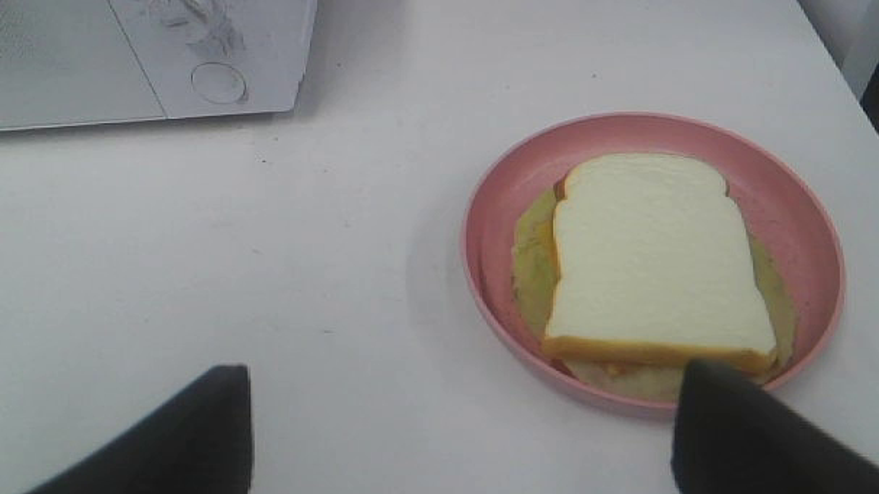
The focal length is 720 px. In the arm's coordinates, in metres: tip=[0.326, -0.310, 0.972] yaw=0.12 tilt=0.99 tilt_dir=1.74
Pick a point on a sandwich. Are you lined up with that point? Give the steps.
Sandwich: pixel (658, 262)
Going straight down, the gripper lands: below the picture
Offset right in the picture ≈ 0.092 m
Offset up in the picture ≈ 0.155 m
Picture right, in the arm's axes = (cos(yaw), sin(yaw)) = (cos(0.12), sin(0.12)) = (0.993, 0.120)
Picture up, in the arm's axes = (-sin(yaw), cos(yaw)) = (-0.120, 0.993)
Move = offset right × picture right + offset up × picture up = 0.092 × (0.993, 0.120) + 0.155 × (-0.120, 0.993) = (0.073, 0.165) m
Goal = tip + move = (0.326, -0.310) + (0.073, 0.165) = (0.399, -0.145) m
Length of the move = √(0.073² + 0.165²) = 0.180 m
Lined up (within 0.02 m)? 0.180 ≥ 0.02, so no
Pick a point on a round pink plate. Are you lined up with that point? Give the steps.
Round pink plate: pixel (491, 233)
Going straight down, the gripper lands: below the picture
Offset right in the picture ≈ 0.009 m
Offset up in the picture ≈ 0.206 m
Picture right, in the arm's axes = (cos(yaw), sin(yaw)) = (cos(0.12), sin(0.12)) = (0.993, 0.120)
Picture up, in the arm's axes = (-sin(yaw), cos(yaw)) = (-0.120, 0.993)
Move = offset right × picture right + offset up × picture up = 0.009 × (0.993, 0.120) + 0.206 × (-0.120, 0.993) = (-0.016, 0.206) m
Goal = tip + move = (0.326, -0.310) + (-0.016, 0.206) = (0.310, -0.104) m
Length of the move = √((-0.016)² + 0.206²) = 0.207 m
Lined up (within 0.02 m)? 0.207 ≥ 0.02, so no
